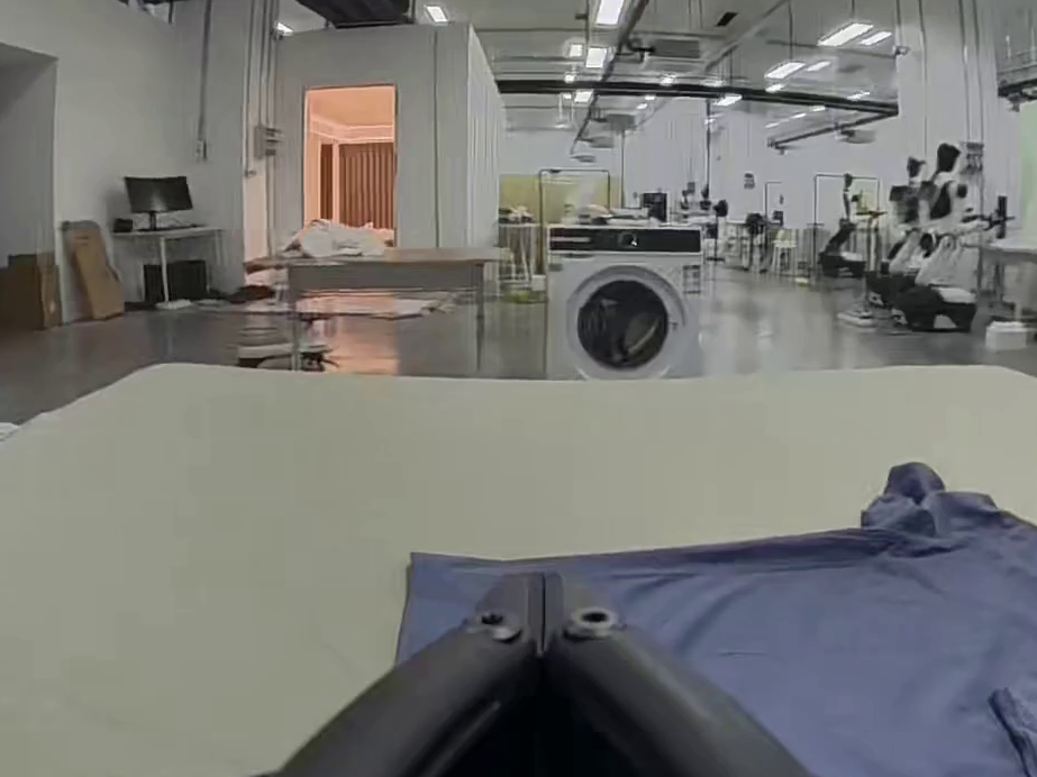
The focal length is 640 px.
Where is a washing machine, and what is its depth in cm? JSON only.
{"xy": [622, 285], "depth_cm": 242.3}
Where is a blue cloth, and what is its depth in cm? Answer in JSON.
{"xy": [945, 645], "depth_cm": 40.9}
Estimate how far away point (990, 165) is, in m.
6.293
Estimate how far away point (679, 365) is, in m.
2.443
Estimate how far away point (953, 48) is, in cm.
621.0
